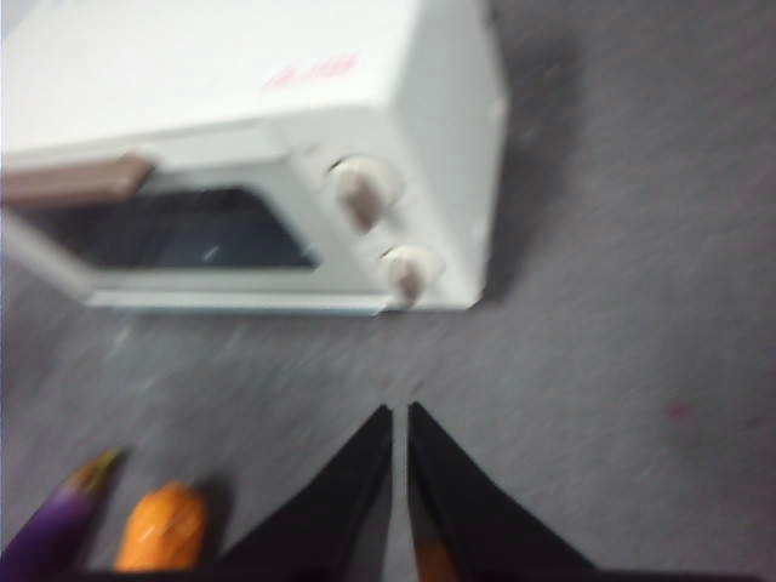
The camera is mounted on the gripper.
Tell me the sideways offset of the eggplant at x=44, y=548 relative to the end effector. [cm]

The sideways correction needed to align the end effector with the eggplant at x=44, y=548 is 24.1 centimeters left.

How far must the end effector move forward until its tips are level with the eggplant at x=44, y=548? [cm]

In the pointing direction, the distance still to close between the jaws and the eggplant at x=44, y=548 is 17.8 centimeters.

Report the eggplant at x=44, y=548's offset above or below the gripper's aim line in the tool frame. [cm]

The up/down offset of the eggplant at x=44, y=548 from the tool axis, in the gripper frame, is 22.7 centimeters down.

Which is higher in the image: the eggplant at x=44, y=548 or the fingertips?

In the image, the fingertips appear higher than the eggplant at x=44, y=548.

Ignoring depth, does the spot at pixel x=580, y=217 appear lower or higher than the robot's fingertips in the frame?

In the frame, the spot at pixel x=580, y=217 appears higher than the robot's fingertips.

